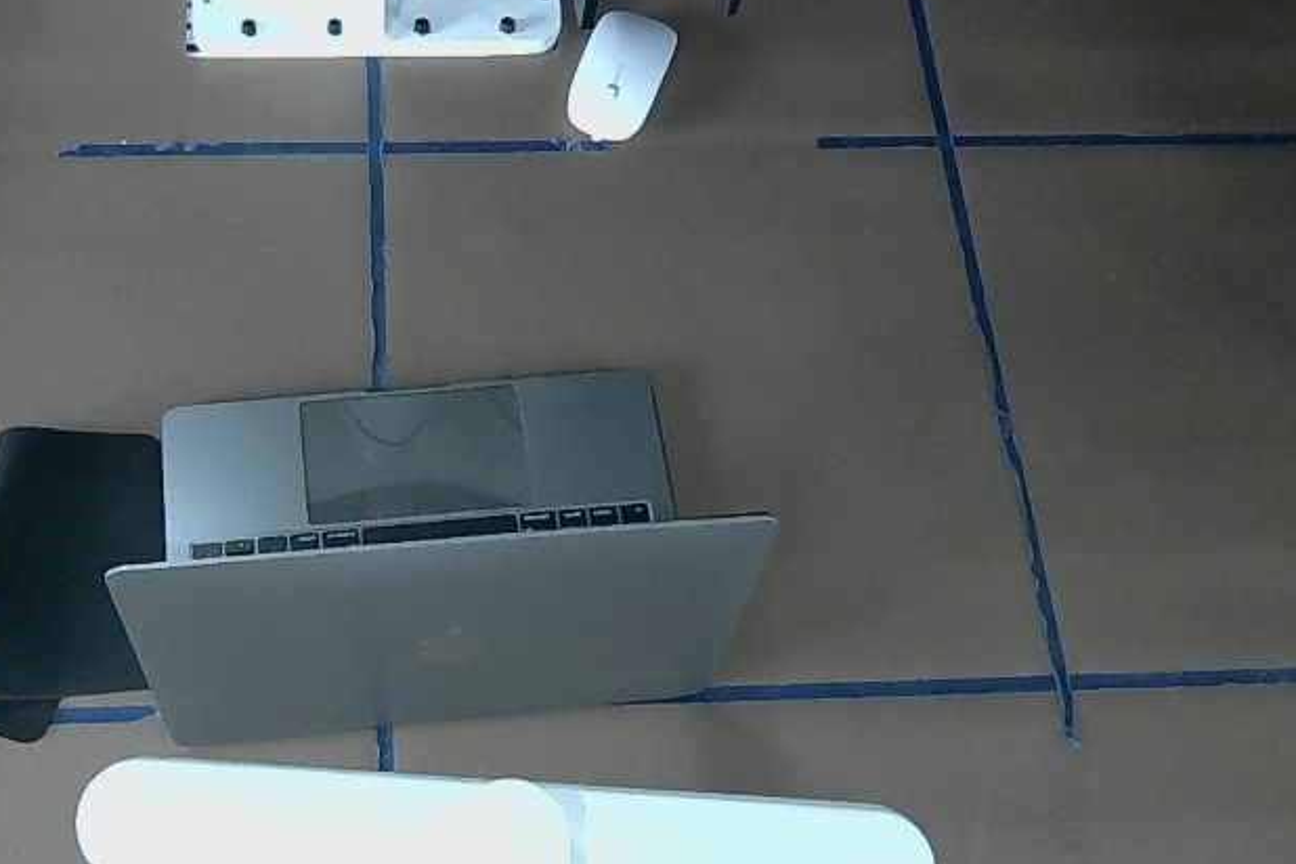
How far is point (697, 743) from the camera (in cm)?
83.7
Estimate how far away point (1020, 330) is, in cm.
96.4
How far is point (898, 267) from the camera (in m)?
0.975
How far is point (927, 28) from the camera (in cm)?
106.2
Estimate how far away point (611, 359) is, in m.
0.933
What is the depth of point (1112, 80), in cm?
105.5
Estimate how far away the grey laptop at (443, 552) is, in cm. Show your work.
Opposite edges: (427, 383), (459, 720)
Real span ≈ 21.6 cm
Span in the image = √((459 - 427)² + (720 - 383)²) = 339 px
Focal length ≈ 1450 px
Depth = focal length × real span / span in the image = 1450 × 21.6 / 339 = 92.4 cm
